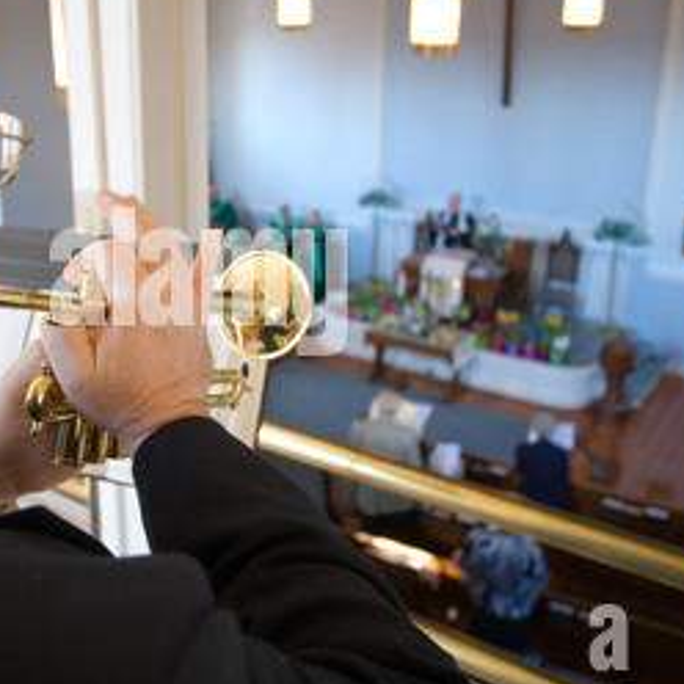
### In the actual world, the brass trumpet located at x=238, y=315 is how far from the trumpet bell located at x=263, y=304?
27 mm

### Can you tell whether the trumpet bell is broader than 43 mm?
yep

